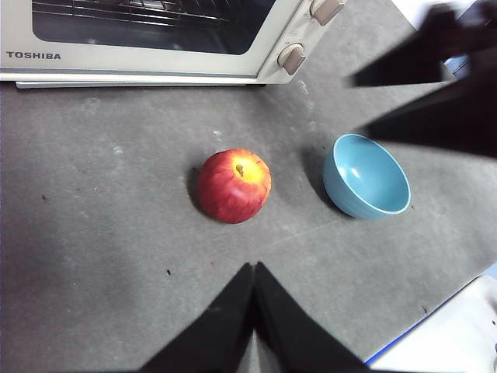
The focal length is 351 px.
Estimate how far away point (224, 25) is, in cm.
37.8
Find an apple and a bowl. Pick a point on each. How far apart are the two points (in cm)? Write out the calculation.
Apple: at (233, 186), depth: about 33.5 cm
Bowl: at (366, 175), depth: about 50.6 cm
Difference in the image plane: about 18.2 cm
Depth difference = 50.6 - 33.5 = 17.1 cm
Distance = sqrt(difference in the image plane^2 + depth difference^2) = sqrt(18.2^2 + 17.1^2) = 25.0 cm
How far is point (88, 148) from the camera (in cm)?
35.0
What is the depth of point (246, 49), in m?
0.425
